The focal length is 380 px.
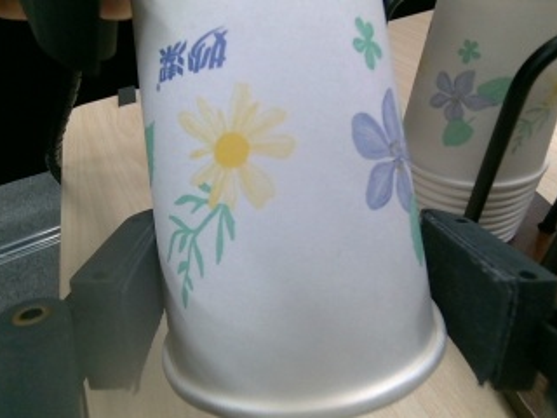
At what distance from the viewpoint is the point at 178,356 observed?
0.067 meters

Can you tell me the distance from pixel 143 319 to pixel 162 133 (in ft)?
0.109

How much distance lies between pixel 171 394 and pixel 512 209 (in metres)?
0.184

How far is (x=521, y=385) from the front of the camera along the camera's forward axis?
66 mm

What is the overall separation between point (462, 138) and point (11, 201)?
163.9 centimetres

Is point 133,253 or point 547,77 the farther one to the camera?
point 547,77

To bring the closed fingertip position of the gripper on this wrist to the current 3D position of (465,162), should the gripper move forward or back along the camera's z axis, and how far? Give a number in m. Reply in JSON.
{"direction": "forward", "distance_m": 0.059}

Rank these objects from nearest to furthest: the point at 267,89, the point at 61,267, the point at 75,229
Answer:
the point at 267,89 → the point at 61,267 → the point at 75,229

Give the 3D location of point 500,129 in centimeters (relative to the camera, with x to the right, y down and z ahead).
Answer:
(7.9, -2.8, 13.8)

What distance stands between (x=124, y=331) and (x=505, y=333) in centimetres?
6.1

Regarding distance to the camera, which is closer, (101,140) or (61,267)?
(61,267)

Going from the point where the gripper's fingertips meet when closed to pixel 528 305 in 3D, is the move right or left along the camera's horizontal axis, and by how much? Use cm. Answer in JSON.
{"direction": "right", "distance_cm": 3.5}

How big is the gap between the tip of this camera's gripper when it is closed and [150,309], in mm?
53

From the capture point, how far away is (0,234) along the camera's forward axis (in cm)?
125.6

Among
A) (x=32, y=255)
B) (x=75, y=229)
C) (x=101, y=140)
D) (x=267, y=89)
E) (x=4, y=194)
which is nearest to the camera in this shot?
(x=267, y=89)

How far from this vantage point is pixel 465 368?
0.561 ft

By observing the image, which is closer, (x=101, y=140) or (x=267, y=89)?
(x=267, y=89)

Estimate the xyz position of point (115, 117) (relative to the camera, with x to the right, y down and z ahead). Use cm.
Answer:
(-17.3, -9.7, 39.3)

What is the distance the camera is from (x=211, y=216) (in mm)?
58

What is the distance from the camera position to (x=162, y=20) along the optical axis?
0.196 feet

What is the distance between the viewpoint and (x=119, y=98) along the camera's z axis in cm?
42.9

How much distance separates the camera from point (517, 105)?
0.427ft

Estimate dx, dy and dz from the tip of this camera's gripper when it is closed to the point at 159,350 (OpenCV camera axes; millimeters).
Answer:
(-64, 65, 75)

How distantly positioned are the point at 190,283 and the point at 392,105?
4.5 centimetres

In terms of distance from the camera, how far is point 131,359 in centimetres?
6.3

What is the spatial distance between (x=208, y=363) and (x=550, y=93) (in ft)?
0.543

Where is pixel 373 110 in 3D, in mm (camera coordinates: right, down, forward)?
(15, -15, 60)
